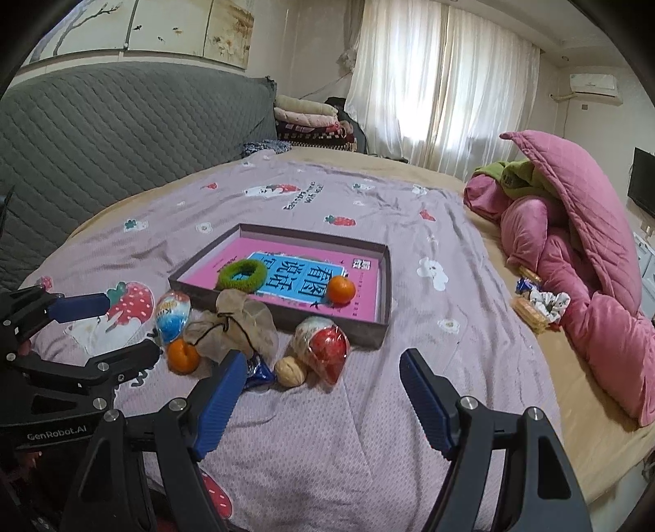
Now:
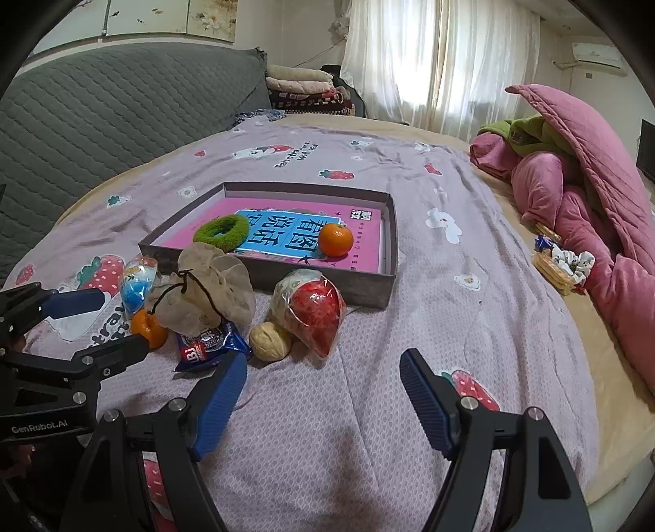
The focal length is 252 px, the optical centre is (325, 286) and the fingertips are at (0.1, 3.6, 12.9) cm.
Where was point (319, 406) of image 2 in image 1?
[328, 420]
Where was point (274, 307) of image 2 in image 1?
[295, 346]
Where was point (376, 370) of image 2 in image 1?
[371, 395]
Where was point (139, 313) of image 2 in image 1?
[177, 342]
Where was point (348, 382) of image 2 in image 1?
[350, 403]
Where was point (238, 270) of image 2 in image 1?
[265, 314]
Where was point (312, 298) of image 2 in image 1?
[327, 341]
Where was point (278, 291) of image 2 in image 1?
[298, 334]
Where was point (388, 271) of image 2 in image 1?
[383, 318]
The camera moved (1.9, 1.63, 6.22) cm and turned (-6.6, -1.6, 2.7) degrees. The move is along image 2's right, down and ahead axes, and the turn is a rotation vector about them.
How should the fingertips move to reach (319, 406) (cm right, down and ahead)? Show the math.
Match in image 1: (328, 420)
Lens distortion: too large to triangulate
Depth by eye ≈ 16.4 cm
Right of the camera ≈ -0.4 cm
Down from the camera ≈ 8.5 cm
From the fingertips = (right, down, depth) − fingertips = (-0.4, 8.5, 16.4) − (0.1, 3.6, 12.9) = (-0.5, 4.9, 3.5) cm
Between the fingers? no
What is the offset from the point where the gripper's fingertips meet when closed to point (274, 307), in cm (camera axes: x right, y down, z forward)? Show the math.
Match in image 1: (295, 346)
Lens distortion: small
With the camera's turn undone = (295, 346) rotated by (6.6, 1.6, -2.7) degrees = (305, 317)
Disparity in x = 305 − 274 = 31 px
Pixels from centre = 305 − 325 = -20 px
Depth = (focal length × move right − pixels from centre × move ahead) / disparity = (252 × 1.9 − (-20) × 6.22) / 31 = (478.8 − (-124.4)) / 31 = 603.2 / 31 = 19.5 cm
Right of the camera = (x − centre x) × depth / focal length = (274 − 325) × 19.5 / 252 = -3.9 cm
Down from the camera = (y − centre y) × depth / focal length = (307 − 286) × 19.5 / 252 = 1.6 cm
From the fingertips = (right, down, depth) − fingertips = (-3.9, 1.6, 19.5) − (0.1, 3.6, 12.9) = (-4.0, -2.0, 6.6) cm
Between the fingers? no
